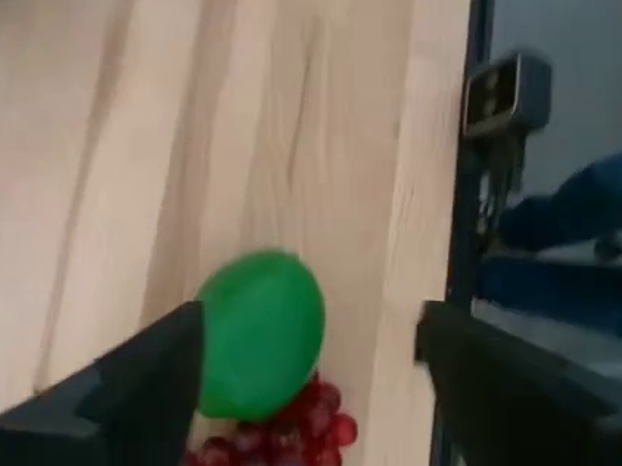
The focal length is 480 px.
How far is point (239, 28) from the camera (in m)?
0.294
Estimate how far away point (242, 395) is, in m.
0.211
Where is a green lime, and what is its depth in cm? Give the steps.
Position in the image: (261, 297)
Edge pixels: (260, 252), (262, 418)
Span in the image = sqrt((262 - 260)**2 + (418 - 252)**2) = 166 px
Real span ~ 7.8 cm
Distance = focal length * real span / span in the image = 480 * 7.8 / 166 = 22.6 cm
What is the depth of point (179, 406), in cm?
8.4
